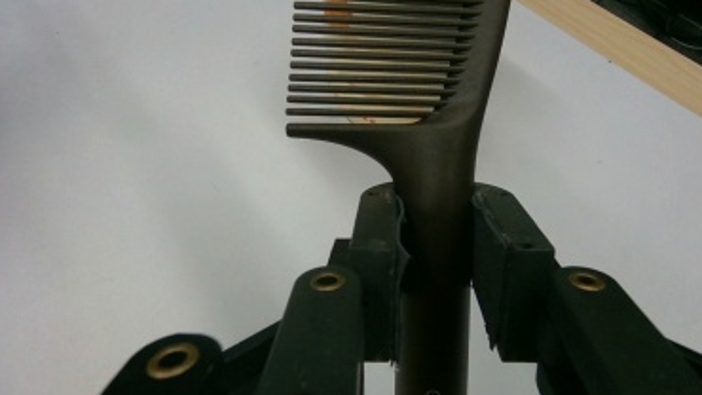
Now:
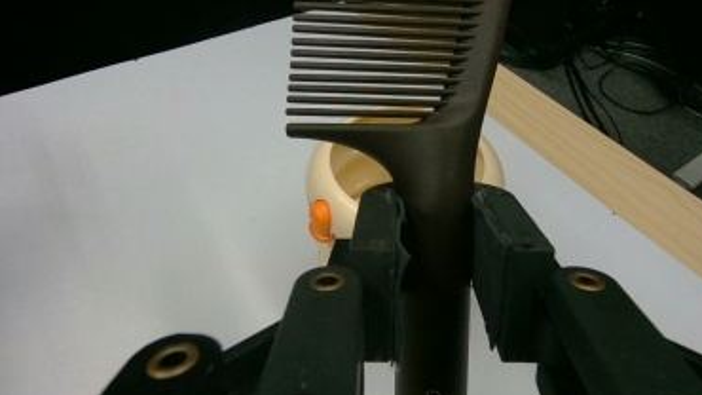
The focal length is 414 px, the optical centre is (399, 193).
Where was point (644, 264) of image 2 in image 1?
[640, 98]
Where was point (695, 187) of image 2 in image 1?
hidden
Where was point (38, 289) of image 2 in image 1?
[51, 118]
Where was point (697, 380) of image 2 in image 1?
on the gripper
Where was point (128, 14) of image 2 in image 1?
out of view
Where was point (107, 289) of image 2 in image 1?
[120, 118]
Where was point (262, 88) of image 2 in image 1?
out of view
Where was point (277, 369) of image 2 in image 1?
on the gripper
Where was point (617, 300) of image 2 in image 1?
on the gripper
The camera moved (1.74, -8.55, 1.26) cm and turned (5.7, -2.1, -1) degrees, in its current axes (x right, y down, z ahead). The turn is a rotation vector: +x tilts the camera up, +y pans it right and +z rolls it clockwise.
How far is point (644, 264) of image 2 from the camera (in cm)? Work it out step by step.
In image 1: (640, 98)
Lens distortion: small
Without the rotation = (640, 98) rotated by (-5.7, 2.1, 1) degrees = (658, 143)
Disparity in y = 143 − 264 = -121 px
Pixels from centre = 143 − 193 = -50 px
Depth = (focal length × move down − pixels from centre × move ahead) ÷ disparity = (414 × (-8.55) − (-50) × 1.26) ÷ (-121) = (-3539.7 − (-63)) ÷ (-121) = -3476.7 ÷ (-121) = 28.7 cm
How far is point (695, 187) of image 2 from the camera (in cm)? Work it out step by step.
In image 1: hidden, so can't triangulate
Depth ≈ 119.0 cm
